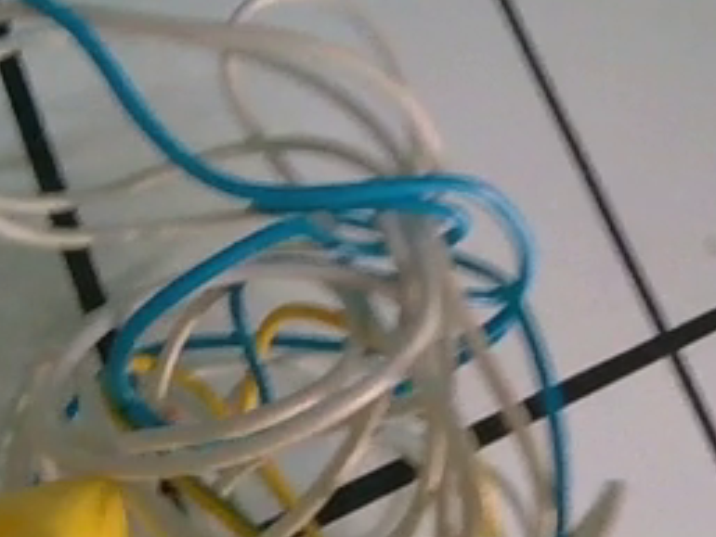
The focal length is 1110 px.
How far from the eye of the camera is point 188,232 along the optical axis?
0.161 metres

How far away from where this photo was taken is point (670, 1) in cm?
24.3

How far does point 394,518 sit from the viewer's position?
0.535ft

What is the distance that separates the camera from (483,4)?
210mm

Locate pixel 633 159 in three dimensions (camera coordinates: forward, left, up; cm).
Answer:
(21.7, -5.5, 2.2)

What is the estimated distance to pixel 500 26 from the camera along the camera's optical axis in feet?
0.690

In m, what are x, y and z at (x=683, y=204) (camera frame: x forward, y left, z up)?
(0.220, -0.066, 0.013)

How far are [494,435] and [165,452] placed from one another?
3.03 inches

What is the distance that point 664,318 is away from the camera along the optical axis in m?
0.205

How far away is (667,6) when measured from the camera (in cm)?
24.1

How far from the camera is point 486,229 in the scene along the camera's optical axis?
0.623ft

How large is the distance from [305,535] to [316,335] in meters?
0.028

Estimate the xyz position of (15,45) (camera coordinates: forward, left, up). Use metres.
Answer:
(0.155, 0.047, 0.031)

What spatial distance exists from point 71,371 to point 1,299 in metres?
0.014

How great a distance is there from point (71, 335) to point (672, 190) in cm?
12.6

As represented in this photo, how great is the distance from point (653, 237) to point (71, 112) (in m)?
0.112

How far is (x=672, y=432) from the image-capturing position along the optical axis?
196 millimetres
